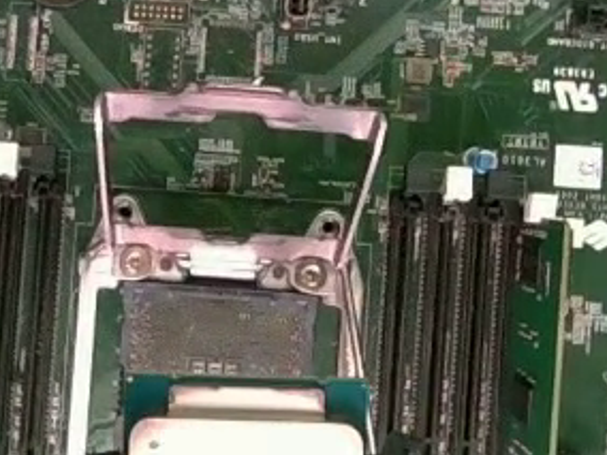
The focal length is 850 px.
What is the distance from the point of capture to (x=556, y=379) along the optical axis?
0.210 m

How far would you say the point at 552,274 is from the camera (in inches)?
8.35

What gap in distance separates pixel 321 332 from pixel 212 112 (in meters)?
0.081

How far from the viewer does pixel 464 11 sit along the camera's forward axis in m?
0.235

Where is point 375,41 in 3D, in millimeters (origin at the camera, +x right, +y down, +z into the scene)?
(19, -51, 232)

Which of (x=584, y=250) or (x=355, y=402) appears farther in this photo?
(x=584, y=250)

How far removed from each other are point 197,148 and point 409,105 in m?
0.059

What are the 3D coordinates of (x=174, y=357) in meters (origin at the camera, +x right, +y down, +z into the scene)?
(-0.035, 0.034, 0.228)

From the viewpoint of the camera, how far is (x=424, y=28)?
23.4 centimetres

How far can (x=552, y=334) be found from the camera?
212mm

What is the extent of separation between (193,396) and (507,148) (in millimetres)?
121

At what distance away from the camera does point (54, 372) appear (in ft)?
0.743

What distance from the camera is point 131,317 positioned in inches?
8.88

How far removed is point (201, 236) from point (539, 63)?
10.4 cm

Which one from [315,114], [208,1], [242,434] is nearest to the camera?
[242,434]

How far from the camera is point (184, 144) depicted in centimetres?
22.8

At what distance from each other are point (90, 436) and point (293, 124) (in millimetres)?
105

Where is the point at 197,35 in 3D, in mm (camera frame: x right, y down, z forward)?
(-29, -52, 226)

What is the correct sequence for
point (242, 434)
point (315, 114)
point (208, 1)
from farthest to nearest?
point (208, 1) → point (315, 114) → point (242, 434)

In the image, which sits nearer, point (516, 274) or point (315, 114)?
point (315, 114)

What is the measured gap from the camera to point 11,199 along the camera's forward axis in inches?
8.58

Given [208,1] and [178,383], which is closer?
[178,383]

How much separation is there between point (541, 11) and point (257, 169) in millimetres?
90
